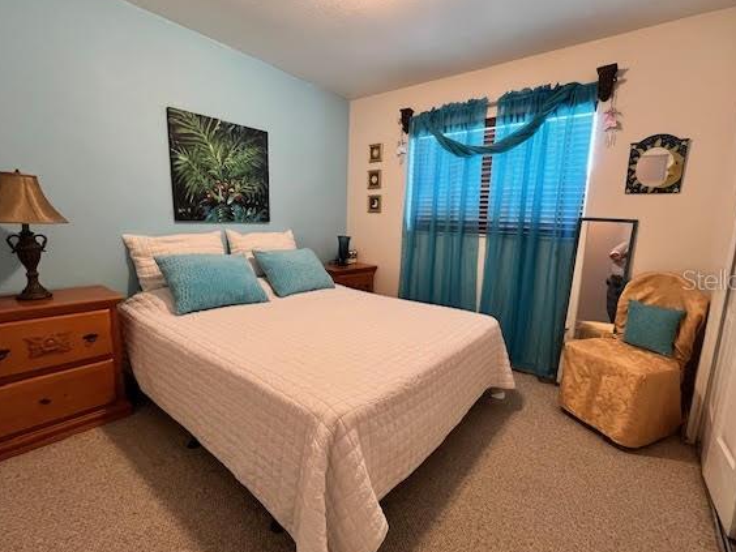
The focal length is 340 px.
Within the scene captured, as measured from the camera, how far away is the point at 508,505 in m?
1.36

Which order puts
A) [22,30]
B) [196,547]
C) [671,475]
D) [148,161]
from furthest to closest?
[148,161]
[22,30]
[671,475]
[196,547]

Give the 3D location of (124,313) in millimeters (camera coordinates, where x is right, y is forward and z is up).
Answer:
(-1425, 2063, -224)

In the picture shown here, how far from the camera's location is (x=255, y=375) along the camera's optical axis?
4.03ft

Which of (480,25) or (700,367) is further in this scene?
(480,25)

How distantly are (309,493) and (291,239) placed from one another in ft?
7.60

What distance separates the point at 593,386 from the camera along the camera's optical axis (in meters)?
1.79

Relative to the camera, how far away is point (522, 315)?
8.47 feet

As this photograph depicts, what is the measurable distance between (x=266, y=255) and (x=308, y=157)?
1.17 meters

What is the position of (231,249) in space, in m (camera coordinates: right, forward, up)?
(-1.04, 2.66, 0.20)

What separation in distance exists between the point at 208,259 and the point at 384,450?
5.50 ft

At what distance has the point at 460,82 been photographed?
2.79 m

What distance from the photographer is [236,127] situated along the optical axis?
270 centimetres

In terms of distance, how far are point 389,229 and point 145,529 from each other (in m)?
2.74

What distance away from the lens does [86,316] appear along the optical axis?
5.97 ft

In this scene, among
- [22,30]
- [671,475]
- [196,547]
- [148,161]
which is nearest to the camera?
[196,547]

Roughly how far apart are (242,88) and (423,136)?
5.01 ft

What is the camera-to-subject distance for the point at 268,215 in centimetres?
301

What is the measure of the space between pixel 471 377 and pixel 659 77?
2178 millimetres

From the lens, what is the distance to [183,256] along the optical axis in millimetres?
2174

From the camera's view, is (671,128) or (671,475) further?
(671,128)

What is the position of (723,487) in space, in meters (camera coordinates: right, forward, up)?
(1.39, 1.21, -0.82)

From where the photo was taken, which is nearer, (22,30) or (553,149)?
(22,30)
